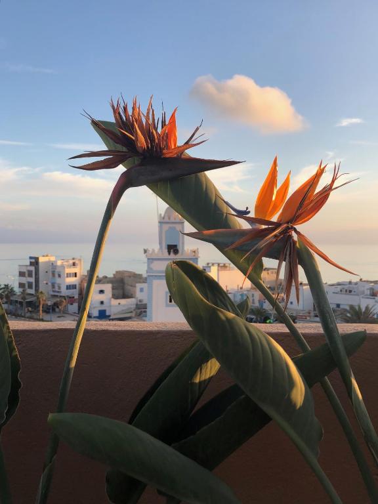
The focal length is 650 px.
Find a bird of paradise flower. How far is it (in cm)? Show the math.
Location: (283, 222)
Endpoints: (246, 276), (335, 165)
Span in pixels = √((335 − 246)² + (276 − 165)²) = 142 px
Actual span ≈ 20.5 cm
Depth = focal length × actual span / span in pixels = 650 × 20.5 / 142 = 93.8 cm
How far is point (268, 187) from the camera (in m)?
0.963
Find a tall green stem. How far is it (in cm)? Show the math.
Location: (78, 335)
Endpoints: (39, 503), (125, 172)
Span in pixels = √((125 − 39)² + (503 − 172)²) = 342 px
Actual span ≈ 49.3 cm
Depth = focal length × actual span / span in pixels = 650 × 49.3 / 342 = 93.7 cm
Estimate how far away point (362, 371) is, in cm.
121.9
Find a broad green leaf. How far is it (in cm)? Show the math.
Location: (173, 394)
Endpoints: (120, 503), (222, 290)
Span in pixels = √((222 − 120)² + (503 − 290)²) = 236 px
Actual span ≈ 35.0 cm
Depth = focal length × actual span / span in pixels = 650 × 35.0 / 236 = 96.4 cm
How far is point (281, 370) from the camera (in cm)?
82.4
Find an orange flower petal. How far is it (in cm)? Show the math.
Location: (300, 196)
Endpoints: (280, 222), (325, 165)
Span in pixels = √((325 − 280)² + (222 − 165)²) = 73 px
Actual span ≈ 10.3 cm
Depth = focal length × actual span / span in pixels = 650 × 10.3 / 73 = 91.7 cm
